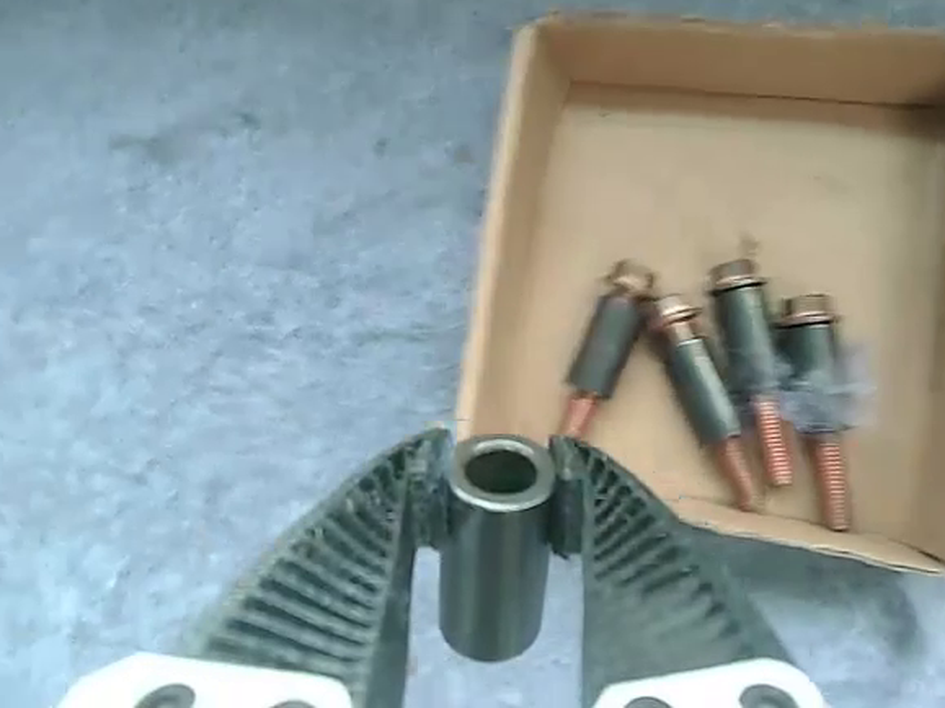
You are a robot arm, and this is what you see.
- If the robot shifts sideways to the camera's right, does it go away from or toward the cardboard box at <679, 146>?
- Toward.
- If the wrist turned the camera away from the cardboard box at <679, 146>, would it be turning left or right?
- Left.
